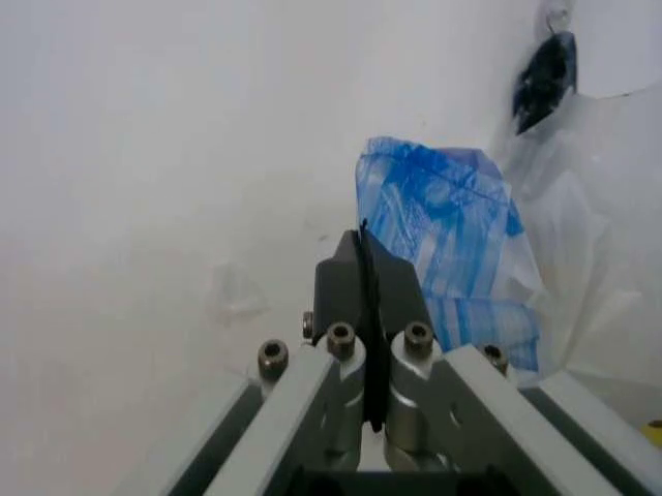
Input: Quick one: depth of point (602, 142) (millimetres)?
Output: Roughly 417 millimetres.
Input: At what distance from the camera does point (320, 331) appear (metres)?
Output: About 0.092 metres.
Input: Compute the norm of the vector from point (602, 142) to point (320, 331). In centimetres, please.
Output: Best guess: 48.8 centimetres.
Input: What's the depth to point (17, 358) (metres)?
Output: 0.407 metres from the camera.
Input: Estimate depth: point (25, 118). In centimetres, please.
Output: 31.7 centimetres from the camera.
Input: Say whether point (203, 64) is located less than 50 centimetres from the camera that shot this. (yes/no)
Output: yes
